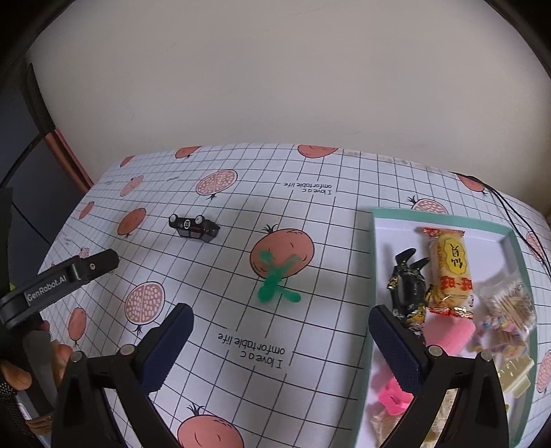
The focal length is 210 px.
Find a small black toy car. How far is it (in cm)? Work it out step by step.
Pixel: (194, 227)
Opposite edges: (191, 239), (195, 216)
Span in the image = √((195 − 191)² + (239 − 216)²) = 23 px
Actual span ≈ 2.7 cm
Depth = focal length × actual span / span in the image = 210 × 2.7 / 23 = 24.7 cm
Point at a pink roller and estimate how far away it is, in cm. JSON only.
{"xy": [448, 333], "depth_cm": 13.2}
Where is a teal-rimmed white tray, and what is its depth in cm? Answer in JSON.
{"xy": [376, 262], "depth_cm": 17.0}
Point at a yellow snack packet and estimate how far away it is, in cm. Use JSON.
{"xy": [449, 269], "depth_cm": 15.3}
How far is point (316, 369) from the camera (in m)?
0.157
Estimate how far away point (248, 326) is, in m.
0.190
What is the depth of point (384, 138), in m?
0.319
